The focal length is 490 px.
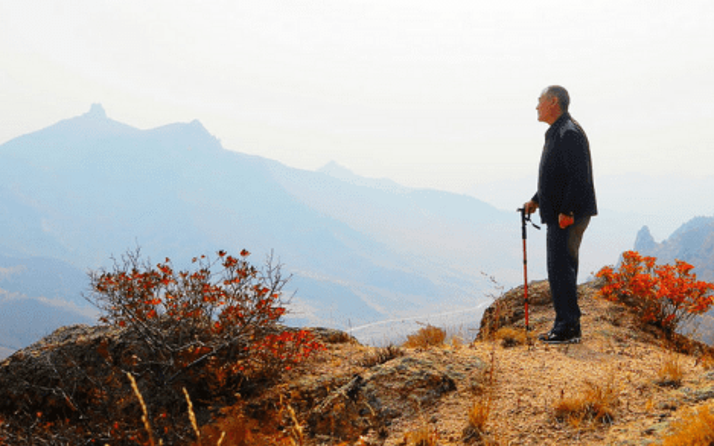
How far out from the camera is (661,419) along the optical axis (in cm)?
404

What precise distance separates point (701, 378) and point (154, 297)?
6.76 meters

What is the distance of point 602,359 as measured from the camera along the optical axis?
638cm

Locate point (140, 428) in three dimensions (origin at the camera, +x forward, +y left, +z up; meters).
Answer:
(5.44, 2.43, -2.32)

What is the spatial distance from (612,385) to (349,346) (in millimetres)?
4467

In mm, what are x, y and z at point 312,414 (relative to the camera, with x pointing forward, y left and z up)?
(5369, 491, -2143)

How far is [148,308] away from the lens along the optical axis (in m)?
6.80

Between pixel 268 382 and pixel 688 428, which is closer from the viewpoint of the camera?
pixel 688 428

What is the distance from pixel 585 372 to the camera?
572cm

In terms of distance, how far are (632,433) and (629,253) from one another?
23.4 ft

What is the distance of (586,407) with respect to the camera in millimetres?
4402

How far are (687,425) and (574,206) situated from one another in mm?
4569

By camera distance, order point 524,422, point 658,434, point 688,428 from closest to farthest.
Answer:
point 688,428 → point 658,434 → point 524,422

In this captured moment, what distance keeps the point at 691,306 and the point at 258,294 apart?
7.64 metres

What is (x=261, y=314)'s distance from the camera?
273 inches

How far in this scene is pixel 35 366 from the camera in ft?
25.3

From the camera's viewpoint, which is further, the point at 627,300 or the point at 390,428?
the point at 627,300

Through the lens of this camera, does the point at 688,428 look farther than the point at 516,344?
No

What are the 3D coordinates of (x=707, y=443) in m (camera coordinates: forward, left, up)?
(2.74, -2.02, -1.27)

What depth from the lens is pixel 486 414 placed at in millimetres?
4316

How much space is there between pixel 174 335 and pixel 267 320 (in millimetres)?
1240

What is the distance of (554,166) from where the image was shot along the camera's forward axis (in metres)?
7.27

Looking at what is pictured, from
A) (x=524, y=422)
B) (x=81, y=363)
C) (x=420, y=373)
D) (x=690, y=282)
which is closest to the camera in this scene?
(x=524, y=422)
